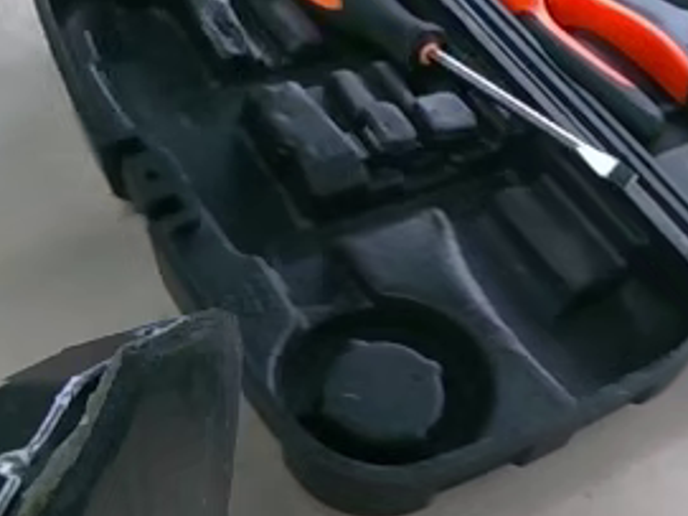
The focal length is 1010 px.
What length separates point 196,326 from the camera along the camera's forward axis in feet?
0.311

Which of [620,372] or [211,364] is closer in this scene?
[211,364]

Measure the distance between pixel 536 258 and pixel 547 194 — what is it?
0.027m

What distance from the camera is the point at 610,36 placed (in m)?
0.364

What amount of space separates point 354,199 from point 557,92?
8.2cm

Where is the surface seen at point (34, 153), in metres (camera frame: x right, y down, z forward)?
(-0.099, -0.034, 0.340)

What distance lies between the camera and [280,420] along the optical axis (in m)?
0.253

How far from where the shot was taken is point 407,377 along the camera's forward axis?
0.273 meters

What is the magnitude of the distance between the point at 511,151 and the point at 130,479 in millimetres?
273

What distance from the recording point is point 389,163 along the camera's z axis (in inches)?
12.69

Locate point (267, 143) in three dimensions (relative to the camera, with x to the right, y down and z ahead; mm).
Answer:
(-24, -37, 329)

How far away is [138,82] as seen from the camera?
351 millimetres

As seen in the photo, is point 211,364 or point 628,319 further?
point 628,319

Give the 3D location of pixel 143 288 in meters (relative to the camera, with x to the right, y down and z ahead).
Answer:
(-0.058, 0.009, 0.308)

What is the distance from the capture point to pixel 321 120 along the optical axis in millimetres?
326

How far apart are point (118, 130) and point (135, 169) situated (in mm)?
16

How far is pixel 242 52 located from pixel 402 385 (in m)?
0.143

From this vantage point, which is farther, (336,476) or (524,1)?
(524,1)

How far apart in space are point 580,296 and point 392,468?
0.294ft

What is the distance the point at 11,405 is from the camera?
76mm

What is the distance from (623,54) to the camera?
1.194 ft

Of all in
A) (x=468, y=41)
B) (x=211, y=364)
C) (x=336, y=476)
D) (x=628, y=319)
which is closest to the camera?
(x=211, y=364)

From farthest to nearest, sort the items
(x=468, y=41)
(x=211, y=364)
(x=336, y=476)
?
(x=468, y=41), (x=336, y=476), (x=211, y=364)
